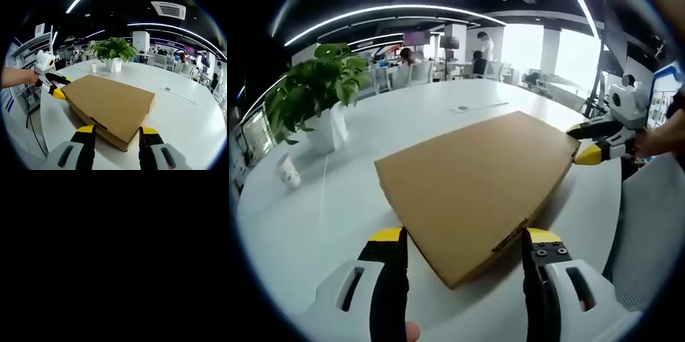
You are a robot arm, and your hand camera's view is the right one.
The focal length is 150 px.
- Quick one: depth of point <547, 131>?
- 231 mm.
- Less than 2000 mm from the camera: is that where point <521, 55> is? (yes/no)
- No.
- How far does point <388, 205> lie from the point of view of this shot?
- 217 mm.
